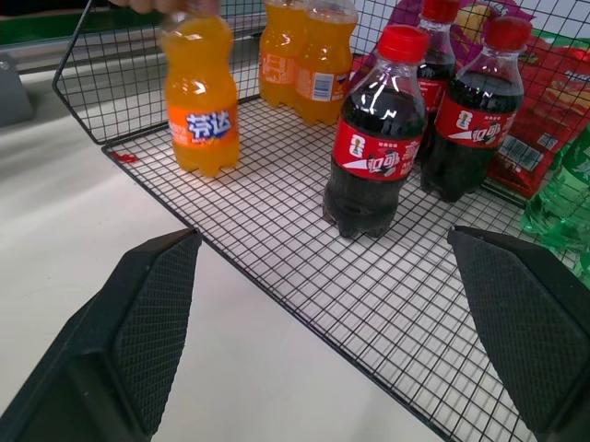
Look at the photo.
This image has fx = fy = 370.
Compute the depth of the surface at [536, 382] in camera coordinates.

67 mm.

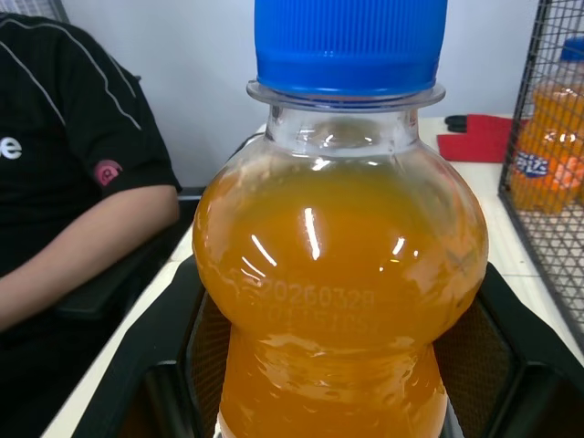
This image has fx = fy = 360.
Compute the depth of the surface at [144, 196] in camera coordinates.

531 mm.

